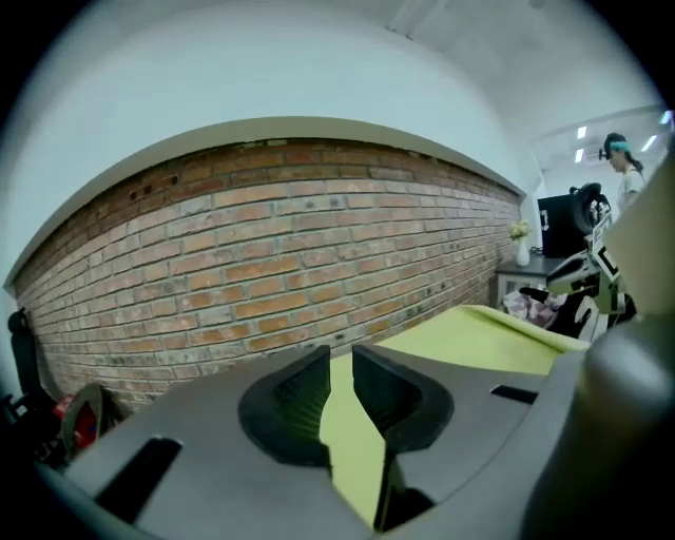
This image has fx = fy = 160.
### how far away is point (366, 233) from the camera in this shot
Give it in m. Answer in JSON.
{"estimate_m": 0.548}

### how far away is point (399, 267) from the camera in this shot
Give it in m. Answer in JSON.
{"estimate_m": 0.601}

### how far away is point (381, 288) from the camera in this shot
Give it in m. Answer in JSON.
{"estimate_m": 0.576}

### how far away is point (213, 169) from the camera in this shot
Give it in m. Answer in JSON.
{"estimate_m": 0.374}

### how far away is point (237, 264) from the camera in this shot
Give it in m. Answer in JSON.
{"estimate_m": 0.420}

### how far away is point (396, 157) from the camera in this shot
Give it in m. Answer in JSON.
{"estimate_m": 0.580}

